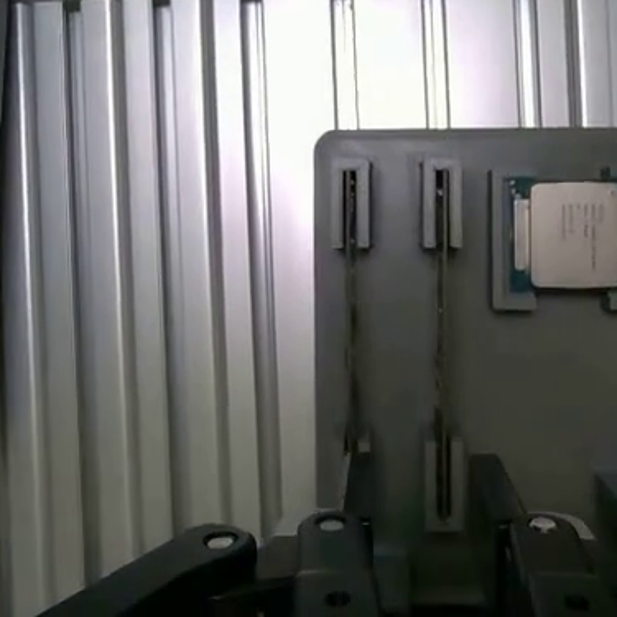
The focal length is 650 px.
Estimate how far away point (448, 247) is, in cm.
27.2
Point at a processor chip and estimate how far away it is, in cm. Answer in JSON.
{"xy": [576, 242], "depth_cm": 25.8}
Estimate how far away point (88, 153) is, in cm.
28.4
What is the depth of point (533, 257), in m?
0.26
